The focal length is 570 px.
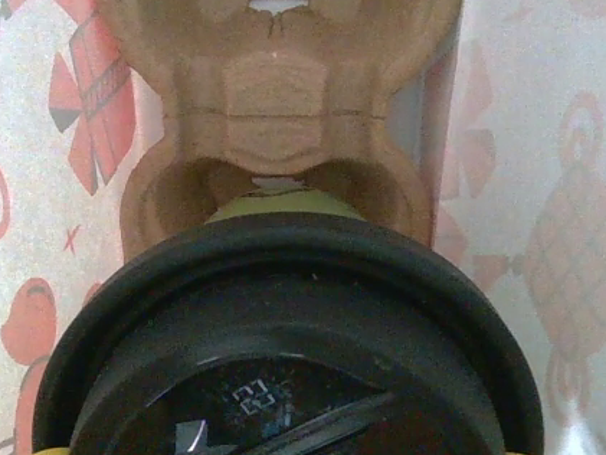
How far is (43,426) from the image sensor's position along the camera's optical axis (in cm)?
9.1

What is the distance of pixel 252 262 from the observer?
8.5cm

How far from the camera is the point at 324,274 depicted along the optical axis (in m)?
0.09

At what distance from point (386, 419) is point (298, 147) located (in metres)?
0.13

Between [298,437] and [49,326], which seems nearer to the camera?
[298,437]

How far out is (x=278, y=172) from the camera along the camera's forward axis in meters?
0.20

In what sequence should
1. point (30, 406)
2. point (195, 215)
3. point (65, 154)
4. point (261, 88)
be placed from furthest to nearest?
1. point (195, 215)
2. point (261, 88)
3. point (65, 154)
4. point (30, 406)

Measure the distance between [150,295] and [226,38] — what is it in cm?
12.5

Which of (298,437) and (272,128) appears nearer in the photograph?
(298,437)

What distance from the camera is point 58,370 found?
8.9 centimetres

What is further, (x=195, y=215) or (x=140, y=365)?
(x=195, y=215)

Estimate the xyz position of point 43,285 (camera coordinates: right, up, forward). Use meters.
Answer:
(-0.066, -0.015, 0.140)

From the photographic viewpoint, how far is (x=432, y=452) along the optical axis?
7.6 cm

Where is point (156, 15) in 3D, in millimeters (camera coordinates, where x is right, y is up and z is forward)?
(-45, 65, 178)

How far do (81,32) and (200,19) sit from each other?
4.4 cm

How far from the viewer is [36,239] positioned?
13.7 cm

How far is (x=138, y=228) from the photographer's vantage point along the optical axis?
20.0 cm

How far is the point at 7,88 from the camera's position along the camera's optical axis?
0.410ft

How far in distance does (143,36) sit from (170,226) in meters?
0.07

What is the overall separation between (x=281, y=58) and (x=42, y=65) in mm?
70

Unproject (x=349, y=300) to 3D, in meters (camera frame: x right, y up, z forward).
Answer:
(0.007, -0.011, 0.081)

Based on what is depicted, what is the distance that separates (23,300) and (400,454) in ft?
0.32

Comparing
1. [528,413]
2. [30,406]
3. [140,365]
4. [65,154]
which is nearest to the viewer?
[140,365]
